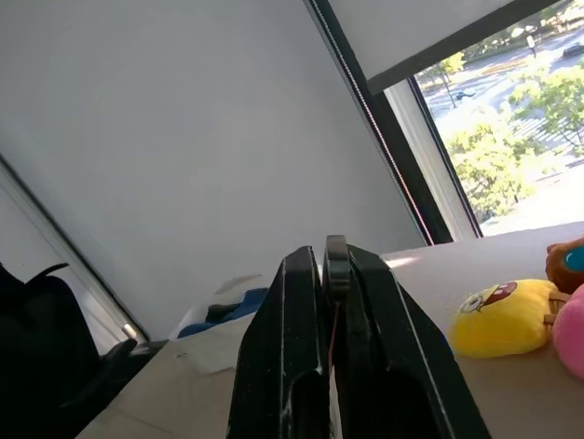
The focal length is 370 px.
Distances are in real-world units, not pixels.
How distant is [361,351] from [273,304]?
0.062ft

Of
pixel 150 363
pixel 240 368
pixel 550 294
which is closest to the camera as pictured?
pixel 240 368

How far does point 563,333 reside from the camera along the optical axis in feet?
0.81

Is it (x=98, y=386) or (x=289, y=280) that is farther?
(x=98, y=386)

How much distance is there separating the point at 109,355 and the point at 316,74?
2.951ft

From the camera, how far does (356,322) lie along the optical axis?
0.225 feet

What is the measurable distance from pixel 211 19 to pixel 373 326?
0.94 metres

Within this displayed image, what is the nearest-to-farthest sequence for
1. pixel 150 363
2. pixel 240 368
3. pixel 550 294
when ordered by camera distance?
pixel 240 368 < pixel 550 294 < pixel 150 363

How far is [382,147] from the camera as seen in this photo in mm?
745

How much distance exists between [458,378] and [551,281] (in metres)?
0.30

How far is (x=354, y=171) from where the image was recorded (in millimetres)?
824

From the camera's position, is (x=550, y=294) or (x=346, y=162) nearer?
(x=550, y=294)

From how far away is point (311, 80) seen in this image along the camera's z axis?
798mm

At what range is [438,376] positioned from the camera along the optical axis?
5.9 centimetres

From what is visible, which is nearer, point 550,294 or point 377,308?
point 377,308

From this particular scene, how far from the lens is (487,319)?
0.29 meters

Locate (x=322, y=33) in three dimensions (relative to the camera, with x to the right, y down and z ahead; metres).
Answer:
(0.061, -0.368, 0.724)

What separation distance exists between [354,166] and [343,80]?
183 millimetres

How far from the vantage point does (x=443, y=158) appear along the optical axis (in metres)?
0.79

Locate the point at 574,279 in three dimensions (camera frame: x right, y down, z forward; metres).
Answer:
(0.216, 0.046, 0.281)

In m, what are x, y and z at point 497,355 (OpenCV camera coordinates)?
(0.169, 0.112, 0.300)

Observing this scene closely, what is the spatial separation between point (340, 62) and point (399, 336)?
0.75m

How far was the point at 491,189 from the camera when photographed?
951 millimetres
